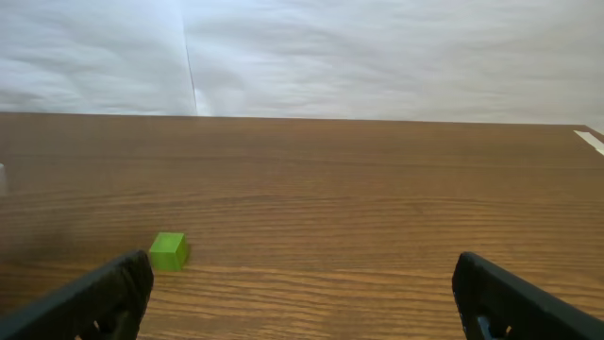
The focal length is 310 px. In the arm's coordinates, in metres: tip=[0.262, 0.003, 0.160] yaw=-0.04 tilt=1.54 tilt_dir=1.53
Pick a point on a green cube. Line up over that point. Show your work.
Green cube: pixel (168, 252)
Spot straight below the gripper: below the image
Error right in the image ~ -0.131 m
Error up in the image ~ 0.149 m
Image right, in the arm's axes = (cos(yaw), sin(yaw)) = (cos(-0.04), sin(-0.04)) = (0.999, -0.040)
Image up, in the arm's axes = (-sin(yaw), cos(yaw)) = (0.040, 0.999)
Move = error right * image right + error up * image up = -0.131 * (0.999, -0.040) + 0.149 * (0.040, 0.999) = (-0.125, 0.154) m
New position = tip + move = (0.262, 0.003) + (-0.125, 0.154) = (0.137, 0.157) m
Distance to move = sqrt((-0.125)**2 + 0.154**2) = 0.198 m
Lined up already (within 0.02 m)? 0.198 >= 0.02, so no
